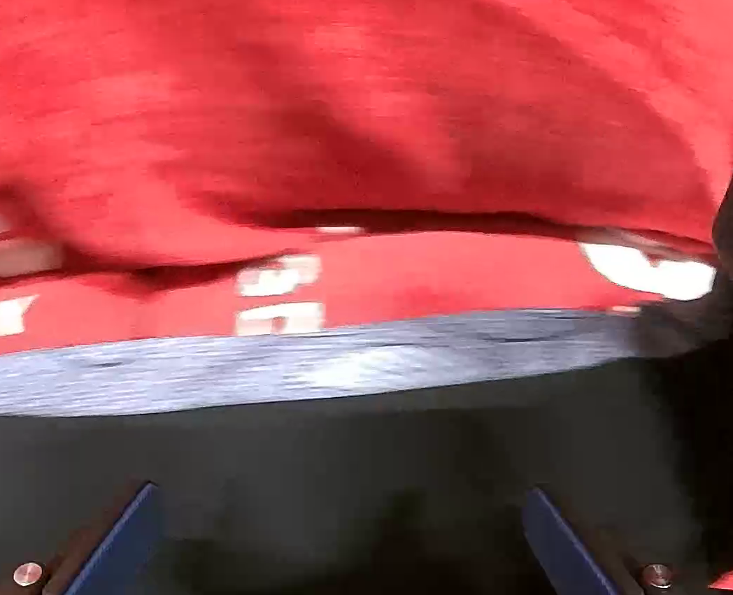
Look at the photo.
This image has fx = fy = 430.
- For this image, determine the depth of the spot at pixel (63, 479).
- 6.2 inches.
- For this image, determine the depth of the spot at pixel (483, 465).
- 7.2 inches.
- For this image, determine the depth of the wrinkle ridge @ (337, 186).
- 6.8 inches.
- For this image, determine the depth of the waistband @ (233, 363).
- 7.8 inches.
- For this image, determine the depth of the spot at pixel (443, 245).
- 8.8 inches.
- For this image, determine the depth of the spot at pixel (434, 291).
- 8.6 inches.
